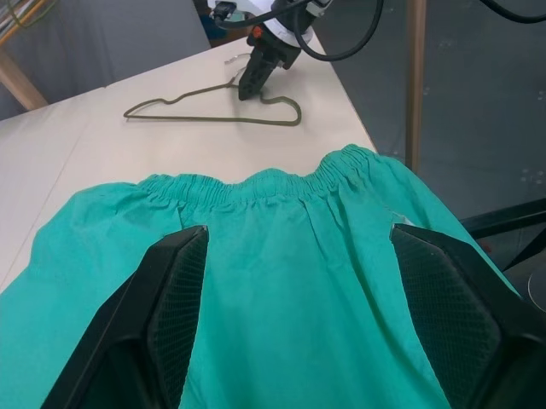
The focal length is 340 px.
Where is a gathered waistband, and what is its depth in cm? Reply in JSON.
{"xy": [200, 189], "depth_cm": 29.4}
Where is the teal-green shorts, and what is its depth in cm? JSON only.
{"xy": [305, 327], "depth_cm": 20.5}
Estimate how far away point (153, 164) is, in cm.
39.9
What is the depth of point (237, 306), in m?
0.22
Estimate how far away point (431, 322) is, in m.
0.08
